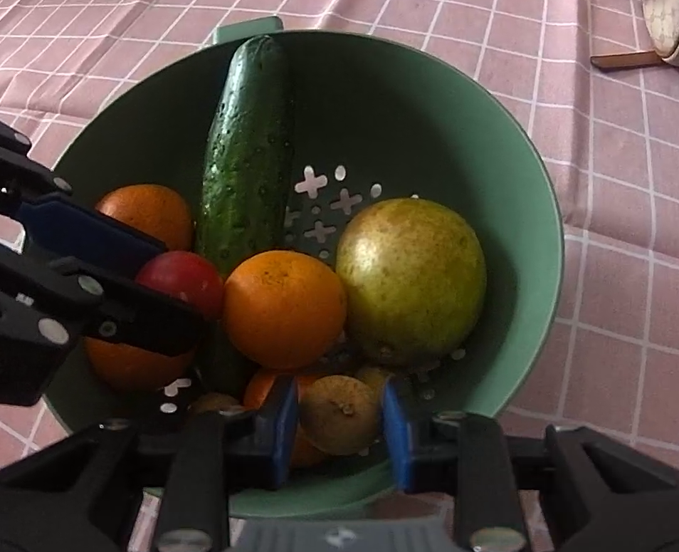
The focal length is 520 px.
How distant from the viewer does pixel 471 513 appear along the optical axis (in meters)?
0.063

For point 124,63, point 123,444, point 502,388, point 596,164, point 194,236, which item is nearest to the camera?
point 123,444

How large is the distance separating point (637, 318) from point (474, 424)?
173 millimetres

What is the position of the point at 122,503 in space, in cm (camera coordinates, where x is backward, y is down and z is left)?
(-7.4, 3.6, 3.4)

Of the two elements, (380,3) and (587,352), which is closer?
(587,352)

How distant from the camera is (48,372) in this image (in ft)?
0.303

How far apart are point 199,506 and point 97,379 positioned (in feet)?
0.448

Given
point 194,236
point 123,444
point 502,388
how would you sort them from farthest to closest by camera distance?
point 194,236 > point 502,388 > point 123,444

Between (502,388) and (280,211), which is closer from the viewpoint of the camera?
(502,388)

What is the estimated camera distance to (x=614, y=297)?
0.232 meters

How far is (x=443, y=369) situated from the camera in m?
0.199

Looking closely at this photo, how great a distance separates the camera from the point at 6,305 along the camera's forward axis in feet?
0.283

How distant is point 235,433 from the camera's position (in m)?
0.097

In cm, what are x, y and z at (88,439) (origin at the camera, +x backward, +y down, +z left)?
(-8.2, 2.8, 4.3)

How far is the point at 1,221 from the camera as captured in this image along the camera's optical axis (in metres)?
0.284

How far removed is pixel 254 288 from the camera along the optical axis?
17.4 cm

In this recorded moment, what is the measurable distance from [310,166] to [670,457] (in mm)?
223

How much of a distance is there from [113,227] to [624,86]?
1.026 ft

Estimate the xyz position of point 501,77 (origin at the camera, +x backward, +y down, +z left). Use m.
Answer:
(-0.305, -0.123, -0.101)

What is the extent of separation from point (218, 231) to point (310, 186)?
0.078m

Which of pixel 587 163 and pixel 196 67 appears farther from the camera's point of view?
pixel 587 163

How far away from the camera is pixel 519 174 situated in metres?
0.185

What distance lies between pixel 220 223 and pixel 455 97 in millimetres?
106
